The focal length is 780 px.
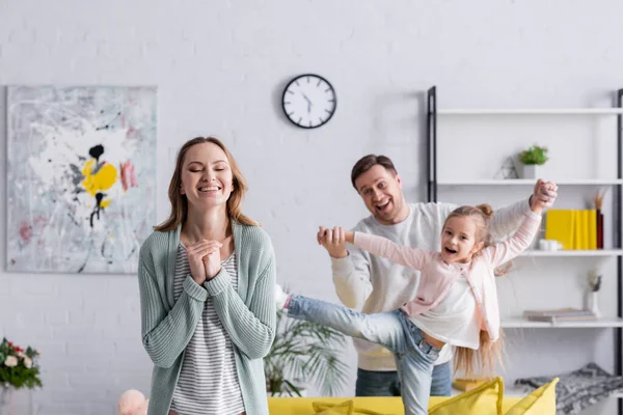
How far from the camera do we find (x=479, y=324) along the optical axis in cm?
227

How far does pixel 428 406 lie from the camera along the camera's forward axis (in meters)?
2.46

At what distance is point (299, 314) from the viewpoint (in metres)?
2.15

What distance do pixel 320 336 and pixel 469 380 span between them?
2.43ft

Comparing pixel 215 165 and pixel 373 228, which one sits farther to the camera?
pixel 373 228

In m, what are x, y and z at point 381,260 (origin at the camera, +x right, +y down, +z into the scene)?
(0.23, 0.17, 2.53)

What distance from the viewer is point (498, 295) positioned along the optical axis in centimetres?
391

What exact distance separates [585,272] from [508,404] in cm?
178

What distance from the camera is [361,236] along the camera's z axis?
2260 mm

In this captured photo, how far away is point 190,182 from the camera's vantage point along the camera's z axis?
169cm

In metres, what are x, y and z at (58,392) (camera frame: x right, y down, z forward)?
(-1.33, 0.97, 4.07)

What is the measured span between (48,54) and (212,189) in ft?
8.99

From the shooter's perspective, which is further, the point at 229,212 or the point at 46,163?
the point at 46,163

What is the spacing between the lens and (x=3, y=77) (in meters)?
4.06

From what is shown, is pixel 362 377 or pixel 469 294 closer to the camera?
pixel 469 294

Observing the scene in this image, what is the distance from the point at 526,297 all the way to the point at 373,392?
162 cm

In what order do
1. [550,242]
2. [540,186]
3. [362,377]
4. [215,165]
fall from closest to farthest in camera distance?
[215,165], [540,186], [362,377], [550,242]

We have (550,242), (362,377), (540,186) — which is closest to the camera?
(540,186)

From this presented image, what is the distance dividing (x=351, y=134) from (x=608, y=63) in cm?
139

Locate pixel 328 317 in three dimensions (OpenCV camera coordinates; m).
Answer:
(0.05, 0.30, 2.14)

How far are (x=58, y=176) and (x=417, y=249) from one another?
2.43 m

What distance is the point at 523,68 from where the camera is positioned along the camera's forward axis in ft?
13.2

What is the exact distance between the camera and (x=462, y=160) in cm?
401
